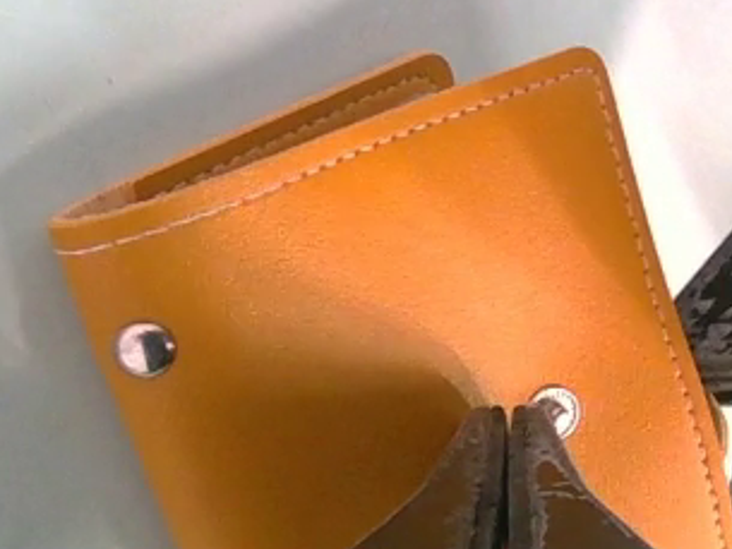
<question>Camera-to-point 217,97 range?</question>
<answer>13.8 cm</answer>
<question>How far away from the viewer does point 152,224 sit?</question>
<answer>12.0 cm</answer>
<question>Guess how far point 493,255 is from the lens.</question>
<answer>14.0 cm</answer>
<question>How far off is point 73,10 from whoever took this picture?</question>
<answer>12.4 cm</answer>
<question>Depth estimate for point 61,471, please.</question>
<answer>12.5 cm</answer>
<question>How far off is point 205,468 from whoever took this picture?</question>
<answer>12.6 cm</answer>
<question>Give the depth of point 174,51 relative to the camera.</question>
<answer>13.3 cm</answer>
